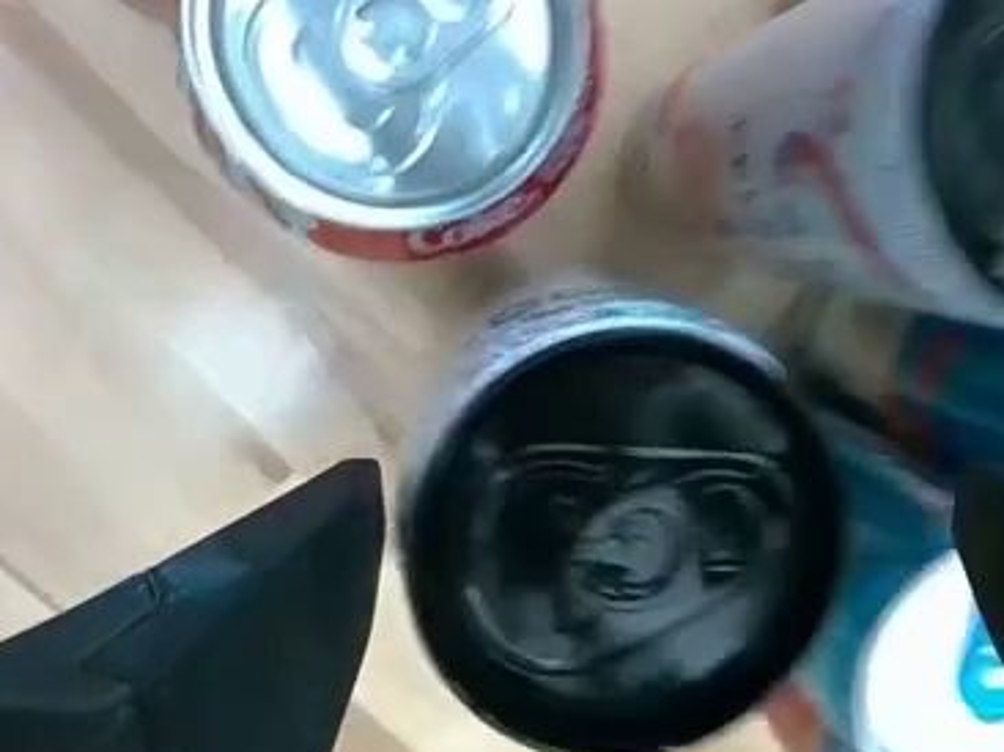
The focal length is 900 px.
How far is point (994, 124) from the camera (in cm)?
10.8
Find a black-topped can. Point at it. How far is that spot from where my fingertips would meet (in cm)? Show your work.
Where the fingertips would meet: pixel (696, 512), depth ≈ 10.9 cm
Black-topped can: pixel (624, 536), depth ≈ 10.8 cm
Forward = object depth - fingertip depth = 10.8 - 10.9 = -0.1 cm
Right of the fingertips ≈ -0.9 cm
Down from the fingertips ≈ 0.3 cm
Distance = √(forward² + right² + down²) = √((-0.1)² + (-0.9)² + 0.3²) = 1.0 cm
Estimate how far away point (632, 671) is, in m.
0.11
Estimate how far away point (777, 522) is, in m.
0.11
